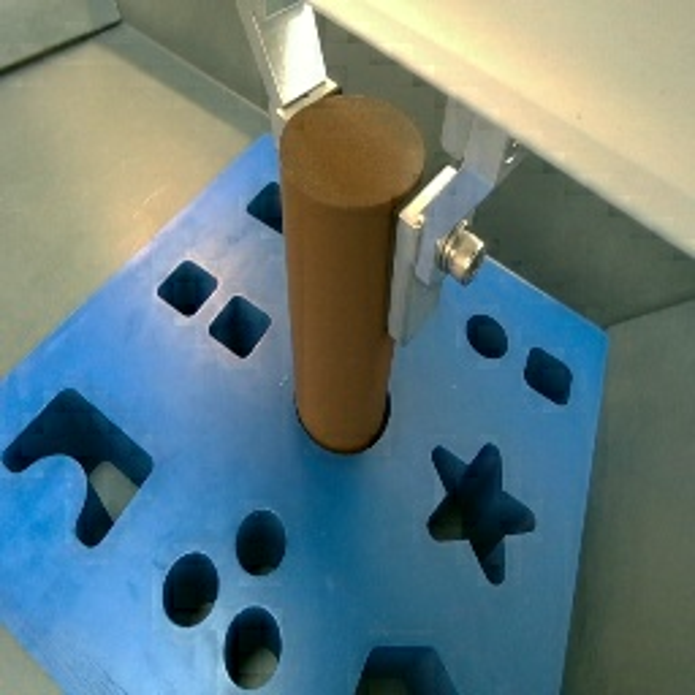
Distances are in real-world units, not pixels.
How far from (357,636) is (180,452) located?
0.086 m

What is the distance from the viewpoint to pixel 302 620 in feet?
0.476

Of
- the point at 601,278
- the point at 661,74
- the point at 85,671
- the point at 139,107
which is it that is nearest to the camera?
the point at 661,74

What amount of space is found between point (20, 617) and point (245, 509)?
0.075 metres

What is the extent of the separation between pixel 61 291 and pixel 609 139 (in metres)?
0.295

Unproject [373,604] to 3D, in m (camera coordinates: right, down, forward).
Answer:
(0.012, 0.069, 0.150)

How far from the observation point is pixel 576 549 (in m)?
0.168

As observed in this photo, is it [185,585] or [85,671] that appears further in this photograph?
[185,585]

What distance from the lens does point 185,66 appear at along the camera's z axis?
411 millimetres

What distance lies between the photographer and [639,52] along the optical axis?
0.061 meters

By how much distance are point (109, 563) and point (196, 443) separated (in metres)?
0.043

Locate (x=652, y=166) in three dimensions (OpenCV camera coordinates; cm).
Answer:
(4.8, -2.1, 6.4)

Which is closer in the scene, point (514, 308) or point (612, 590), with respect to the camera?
point (612, 590)

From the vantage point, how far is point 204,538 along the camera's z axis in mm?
154

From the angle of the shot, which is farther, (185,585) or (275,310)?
(275,310)

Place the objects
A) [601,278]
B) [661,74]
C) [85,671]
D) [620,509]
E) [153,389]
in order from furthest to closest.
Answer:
[601,278] → [620,509] → [153,389] → [85,671] → [661,74]

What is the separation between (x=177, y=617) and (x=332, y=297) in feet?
0.384

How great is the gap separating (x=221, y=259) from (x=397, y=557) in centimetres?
14.1

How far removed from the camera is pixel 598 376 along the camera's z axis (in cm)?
21.5

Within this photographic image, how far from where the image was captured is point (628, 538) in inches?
7.71

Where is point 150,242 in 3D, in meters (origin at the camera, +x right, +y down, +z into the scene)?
(-0.100, -0.041, 0.223)

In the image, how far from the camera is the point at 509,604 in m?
0.155

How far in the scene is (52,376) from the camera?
0.179 metres
